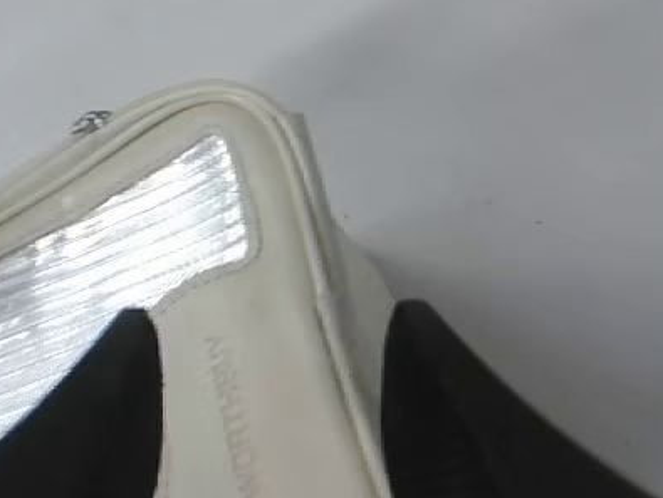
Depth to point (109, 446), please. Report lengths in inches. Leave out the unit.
4

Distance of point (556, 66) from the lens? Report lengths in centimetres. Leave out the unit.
34

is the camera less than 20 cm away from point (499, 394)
Yes.

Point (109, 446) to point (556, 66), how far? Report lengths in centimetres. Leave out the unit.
29

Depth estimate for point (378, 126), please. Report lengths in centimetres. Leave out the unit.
35

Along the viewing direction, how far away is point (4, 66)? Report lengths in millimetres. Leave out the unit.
454

